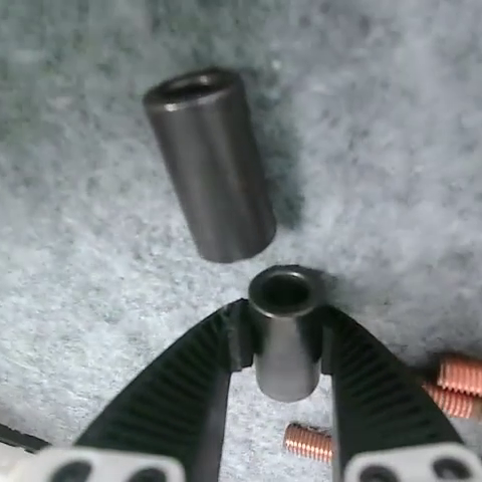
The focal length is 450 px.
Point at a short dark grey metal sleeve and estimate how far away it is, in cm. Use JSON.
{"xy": [198, 112], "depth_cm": 7.4}
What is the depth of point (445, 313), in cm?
11.2
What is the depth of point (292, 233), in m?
0.11
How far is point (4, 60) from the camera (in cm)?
9.2
